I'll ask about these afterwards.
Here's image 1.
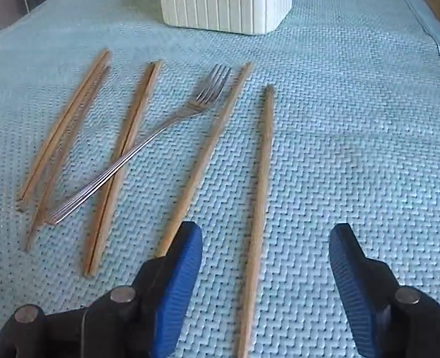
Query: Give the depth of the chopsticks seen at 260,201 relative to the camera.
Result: Roughly 21.5cm from the viewpoint.
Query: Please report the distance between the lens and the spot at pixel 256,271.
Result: Depth: 18.3cm.
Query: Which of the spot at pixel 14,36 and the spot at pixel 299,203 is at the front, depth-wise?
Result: That's the spot at pixel 299,203.
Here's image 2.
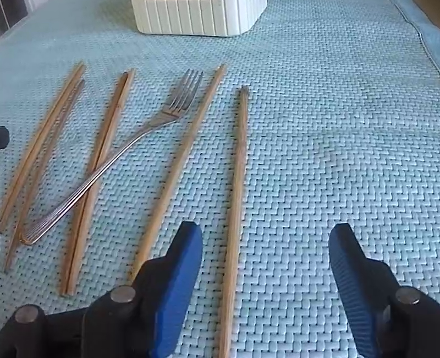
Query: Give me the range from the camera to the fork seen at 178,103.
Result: The depth is 29.0cm.
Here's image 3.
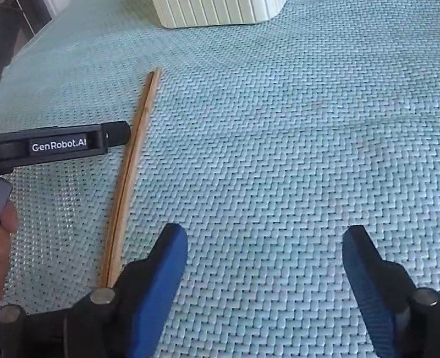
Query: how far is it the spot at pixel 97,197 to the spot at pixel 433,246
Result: About 21.9cm apart.
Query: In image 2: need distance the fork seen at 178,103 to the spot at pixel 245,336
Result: 20.2cm
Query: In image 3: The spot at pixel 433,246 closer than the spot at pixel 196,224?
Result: yes
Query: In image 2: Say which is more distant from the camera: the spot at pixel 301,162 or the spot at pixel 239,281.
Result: The spot at pixel 301,162, it's more distant.
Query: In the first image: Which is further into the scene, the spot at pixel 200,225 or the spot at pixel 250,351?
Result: The more distant is the spot at pixel 200,225.
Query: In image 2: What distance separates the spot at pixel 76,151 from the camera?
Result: I'd say 26.2cm.
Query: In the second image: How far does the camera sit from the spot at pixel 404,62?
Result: Approximately 30.2cm.
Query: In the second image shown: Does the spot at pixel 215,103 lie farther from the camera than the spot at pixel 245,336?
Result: yes
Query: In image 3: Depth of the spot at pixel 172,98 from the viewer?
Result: The depth is 28.8cm.
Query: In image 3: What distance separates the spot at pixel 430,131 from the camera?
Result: Estimated at 19.2cm.
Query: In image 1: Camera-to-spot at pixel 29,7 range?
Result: Its depth is about 83.7cm.
